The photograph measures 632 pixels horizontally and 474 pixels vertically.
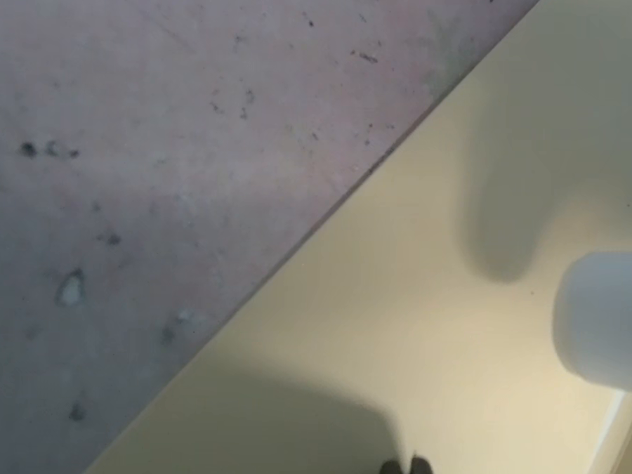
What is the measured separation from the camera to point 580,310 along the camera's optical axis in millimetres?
79

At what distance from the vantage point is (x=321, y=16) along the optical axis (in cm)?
9.8

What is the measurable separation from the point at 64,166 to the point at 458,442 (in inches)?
3.70

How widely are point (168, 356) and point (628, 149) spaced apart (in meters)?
0.14

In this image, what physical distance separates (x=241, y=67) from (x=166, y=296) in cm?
4.1

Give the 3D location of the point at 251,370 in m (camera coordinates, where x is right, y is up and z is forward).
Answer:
(-0.010, -0.022, 0.091)

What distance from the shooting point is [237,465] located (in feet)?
0.29

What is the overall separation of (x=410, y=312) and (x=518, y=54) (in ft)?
0.24

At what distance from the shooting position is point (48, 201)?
0.08 metres

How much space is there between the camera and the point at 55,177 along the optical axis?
0.266 ft

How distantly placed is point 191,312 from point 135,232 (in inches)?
0.62

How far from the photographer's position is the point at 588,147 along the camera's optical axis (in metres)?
0.13

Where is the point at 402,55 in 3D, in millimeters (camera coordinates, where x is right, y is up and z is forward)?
(20, 39, 105)

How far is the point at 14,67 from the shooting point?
0.260ft

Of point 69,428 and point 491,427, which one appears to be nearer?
point 69,428

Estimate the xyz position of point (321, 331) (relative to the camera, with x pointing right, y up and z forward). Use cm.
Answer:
(0.2, -1.7, 9.6)

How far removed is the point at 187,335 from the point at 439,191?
0.06 m

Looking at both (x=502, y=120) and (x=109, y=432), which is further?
(x=502, y=120)

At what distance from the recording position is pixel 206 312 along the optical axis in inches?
3.49

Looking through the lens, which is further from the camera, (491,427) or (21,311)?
(491,427)

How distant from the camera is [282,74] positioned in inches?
3.71
